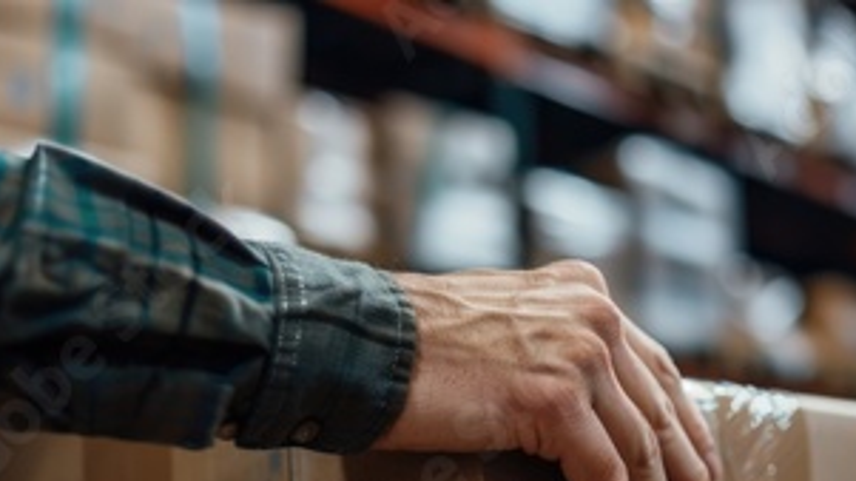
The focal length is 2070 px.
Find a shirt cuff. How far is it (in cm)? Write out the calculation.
Position in the image: (331, 357)
Edge pixels: (314, 448), (348, 263)
Apparent size = √((348 - 314)² + (448 - 263)²) = 188 px
Physical size ≈ 9.2 cm
Distance = focal length × physical size / apparent size = 2070 × 9.2 / 188 = 101.3 cm
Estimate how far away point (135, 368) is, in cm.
98.8
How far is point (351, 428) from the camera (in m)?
1.023
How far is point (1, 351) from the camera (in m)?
0.972
